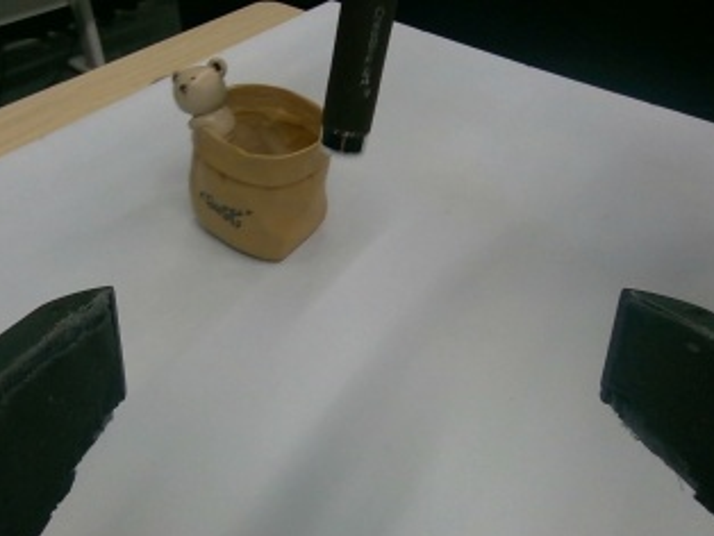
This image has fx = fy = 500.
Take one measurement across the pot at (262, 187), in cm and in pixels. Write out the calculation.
Real size ≈ 10.5 cm
Opposite edges: (244, 84), (273, 259)
Apparent size = √((273 − 244)² + (259 − 84)²) = 177 px
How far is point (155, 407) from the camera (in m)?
0.235
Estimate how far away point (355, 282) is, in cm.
29.8
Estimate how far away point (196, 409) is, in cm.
23.6
